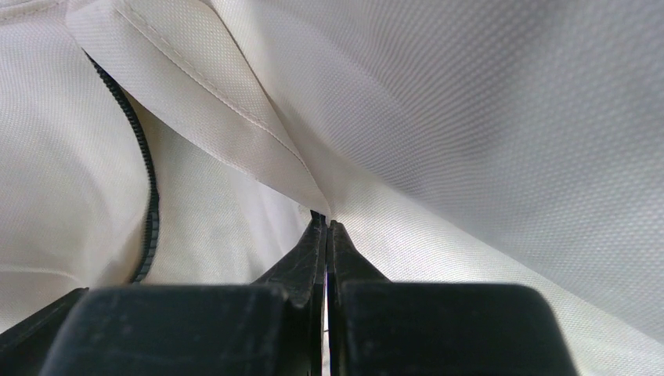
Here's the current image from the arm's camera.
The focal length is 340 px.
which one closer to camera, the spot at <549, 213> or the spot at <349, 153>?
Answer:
The spot at <549, 213>.
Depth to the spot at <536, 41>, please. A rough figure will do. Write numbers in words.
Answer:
Seventy-four millimetres.
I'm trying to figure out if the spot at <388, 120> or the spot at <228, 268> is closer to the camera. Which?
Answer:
The spot at <388, 120>.
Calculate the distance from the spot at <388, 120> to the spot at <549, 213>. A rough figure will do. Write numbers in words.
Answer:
Fifty-five millimetres.
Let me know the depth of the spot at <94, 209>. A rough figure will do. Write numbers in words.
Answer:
One hundred sixty-one millimetres.
